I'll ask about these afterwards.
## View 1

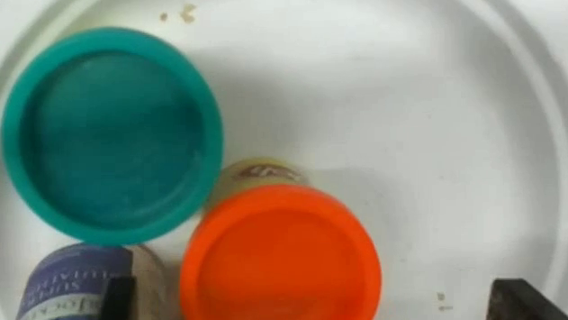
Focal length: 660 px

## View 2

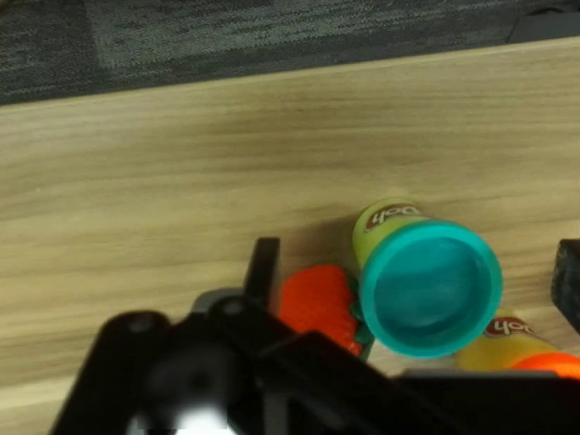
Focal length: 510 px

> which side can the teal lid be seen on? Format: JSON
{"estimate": "right"}
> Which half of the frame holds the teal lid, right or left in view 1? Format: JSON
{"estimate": "left"}
